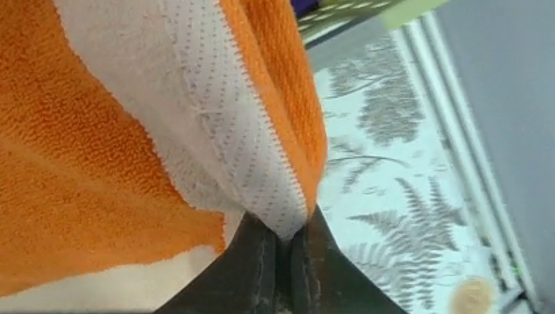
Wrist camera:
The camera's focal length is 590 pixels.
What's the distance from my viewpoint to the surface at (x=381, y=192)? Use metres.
0.39 metres
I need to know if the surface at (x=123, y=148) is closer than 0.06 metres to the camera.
nope
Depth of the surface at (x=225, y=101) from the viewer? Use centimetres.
10 centimetres
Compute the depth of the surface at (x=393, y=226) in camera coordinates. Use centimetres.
39 centimetres
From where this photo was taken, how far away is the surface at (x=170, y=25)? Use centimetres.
10 centimetres
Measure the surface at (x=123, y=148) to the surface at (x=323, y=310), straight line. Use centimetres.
8 centimetres
